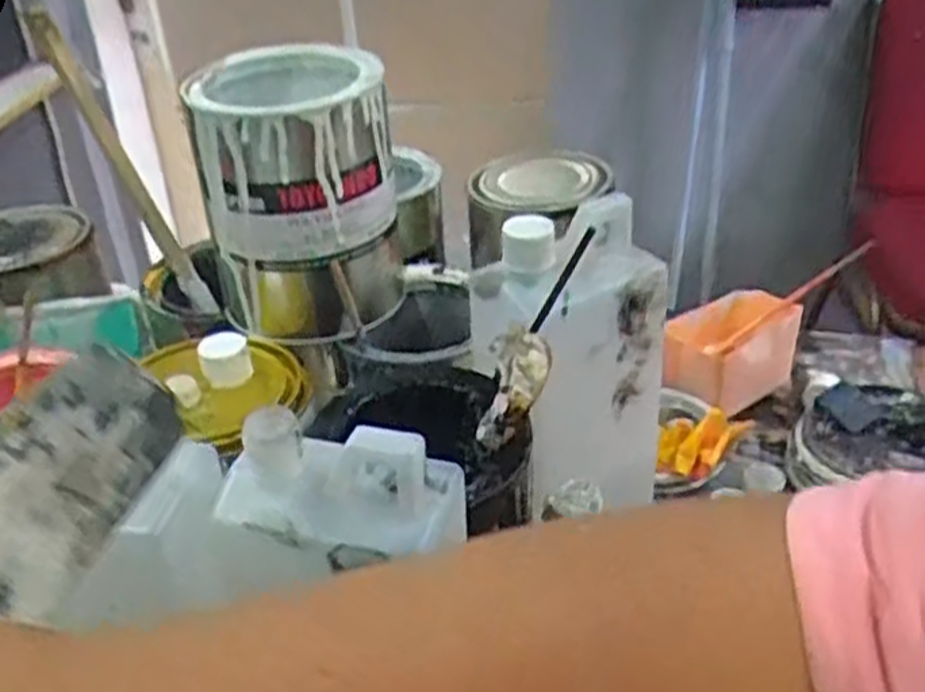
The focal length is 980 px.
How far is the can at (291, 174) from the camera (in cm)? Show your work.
Edge pixels: (291, 43), (291, 341)
True size ≈ 17.1 cm
Apparent size = 341 - 43 = 298 px
Depth = focal length × true size / apparent size = 980 × 17.1 / 298 = 56.2 cm
